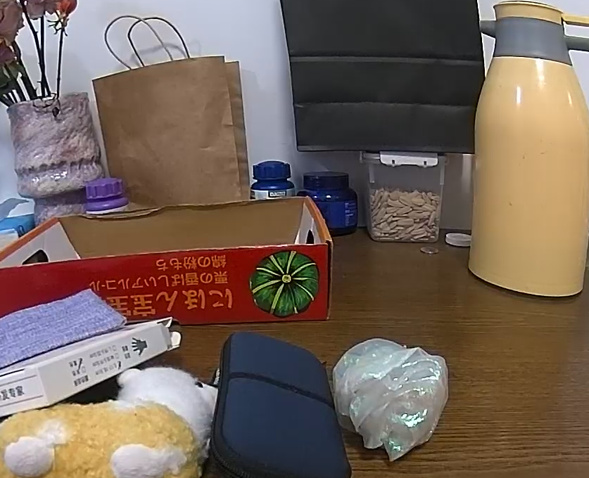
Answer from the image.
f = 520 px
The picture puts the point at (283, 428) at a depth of 24.3 cm.
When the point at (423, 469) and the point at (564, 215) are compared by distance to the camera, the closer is the point at (423, 469).
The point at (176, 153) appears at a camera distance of 72.1 cm.
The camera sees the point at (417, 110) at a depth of 65.6 cm.
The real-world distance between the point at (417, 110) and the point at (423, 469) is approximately 49.9 cm.
